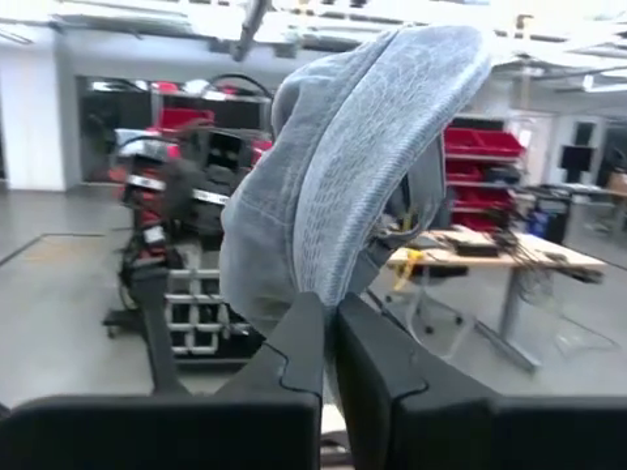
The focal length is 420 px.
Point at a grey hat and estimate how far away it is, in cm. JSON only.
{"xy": [367, 105], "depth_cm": 11.2}
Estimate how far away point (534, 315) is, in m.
3.712
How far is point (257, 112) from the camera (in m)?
4.391
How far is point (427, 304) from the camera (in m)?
3.665
